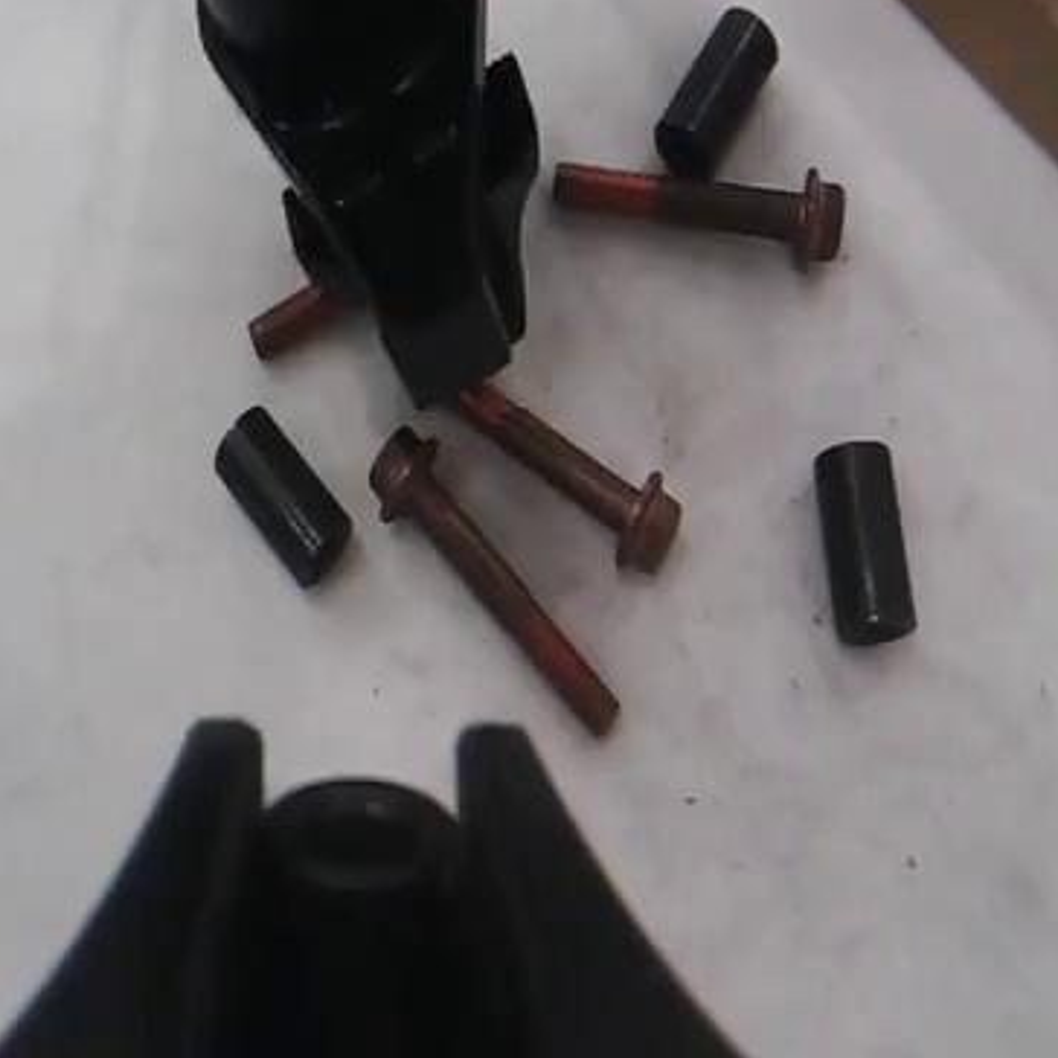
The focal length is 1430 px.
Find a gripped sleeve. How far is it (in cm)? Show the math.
Pixel: (353, 925)
Edges: (260, 965), (458, 969)
Size in the image = √((458 − 260)² + (969 − 965)²) = 198 px
Physical size ≈ 1.4 cm
Depth = focal length × physical size / size in the image = 1430 × 1.4 / 198 = 10.1 cm
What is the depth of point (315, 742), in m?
0.296
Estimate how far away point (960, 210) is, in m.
0.313
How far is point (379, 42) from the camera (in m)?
0.229
